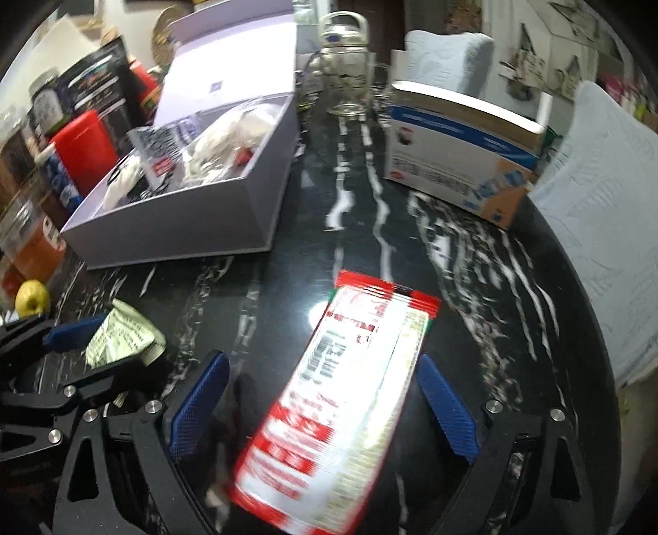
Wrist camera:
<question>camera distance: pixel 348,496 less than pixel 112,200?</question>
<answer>Yep.</answer>
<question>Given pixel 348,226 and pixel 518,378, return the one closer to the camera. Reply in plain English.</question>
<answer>Comparing pixel 348,226 with pixel 518,378, the nearer to the camera is pixel 518,378.</answer>
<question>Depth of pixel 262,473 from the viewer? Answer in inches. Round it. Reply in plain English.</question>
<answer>Pixel 262,473 lies at roughly 3 inches from the camera.</answer>
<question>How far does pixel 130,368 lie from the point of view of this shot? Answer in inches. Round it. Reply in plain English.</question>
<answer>The range from the camera to pixel 130,368 is 4 inches.</answer>
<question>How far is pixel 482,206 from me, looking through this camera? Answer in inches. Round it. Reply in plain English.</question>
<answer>The range from the camera to pixel 482,206 is 7 inches.</answer>
